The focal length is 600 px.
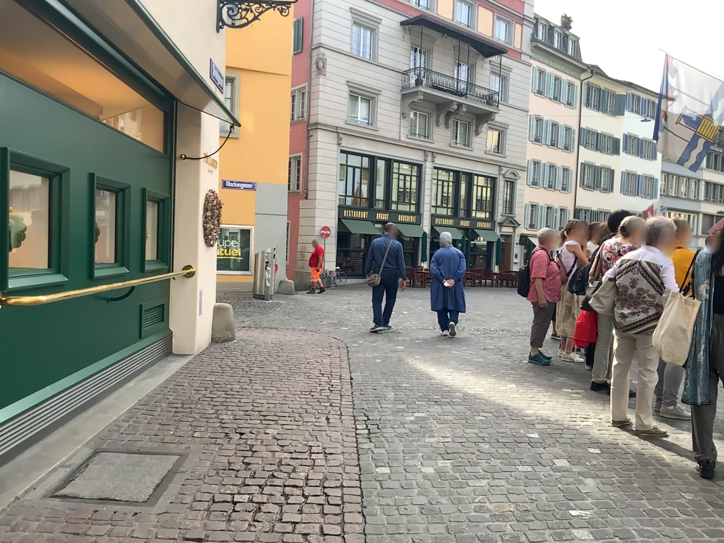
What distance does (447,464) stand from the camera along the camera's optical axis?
3695 mm

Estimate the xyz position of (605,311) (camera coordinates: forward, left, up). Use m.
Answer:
(4.66, -1.93, -0.30)

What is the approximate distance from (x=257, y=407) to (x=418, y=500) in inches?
76.4

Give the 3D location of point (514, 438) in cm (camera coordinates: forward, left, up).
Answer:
(414, -109, -114)

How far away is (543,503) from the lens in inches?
123

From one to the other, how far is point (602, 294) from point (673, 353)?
100cm

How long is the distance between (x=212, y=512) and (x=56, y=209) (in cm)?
251

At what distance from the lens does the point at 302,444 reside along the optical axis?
4004 millimetres

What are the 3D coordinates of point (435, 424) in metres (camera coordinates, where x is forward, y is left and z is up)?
(4.47, -0.59, -1.13)

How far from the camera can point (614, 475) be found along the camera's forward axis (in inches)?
137

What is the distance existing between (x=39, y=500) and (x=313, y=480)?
4.60 feet

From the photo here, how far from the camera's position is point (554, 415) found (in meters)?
4.64

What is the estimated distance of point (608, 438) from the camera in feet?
13.5

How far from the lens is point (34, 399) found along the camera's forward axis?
3.72m

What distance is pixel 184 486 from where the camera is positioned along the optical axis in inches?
129

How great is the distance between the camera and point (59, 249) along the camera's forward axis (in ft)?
14.1

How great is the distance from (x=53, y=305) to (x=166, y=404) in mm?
1244

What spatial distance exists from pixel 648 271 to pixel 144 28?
3.69m
